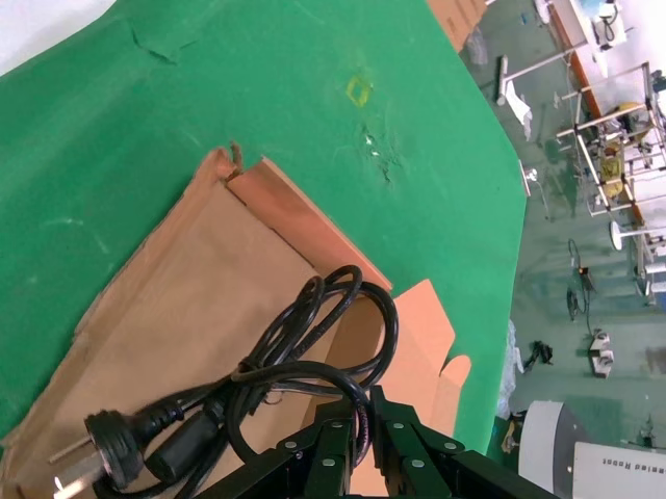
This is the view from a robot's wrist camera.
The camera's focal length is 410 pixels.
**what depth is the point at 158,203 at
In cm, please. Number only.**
29.8

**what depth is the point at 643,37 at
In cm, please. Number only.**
384.1

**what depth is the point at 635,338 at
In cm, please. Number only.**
442.1

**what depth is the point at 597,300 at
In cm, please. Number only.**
377.5

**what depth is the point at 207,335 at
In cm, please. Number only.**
30.7

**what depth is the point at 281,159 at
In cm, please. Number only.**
39.0

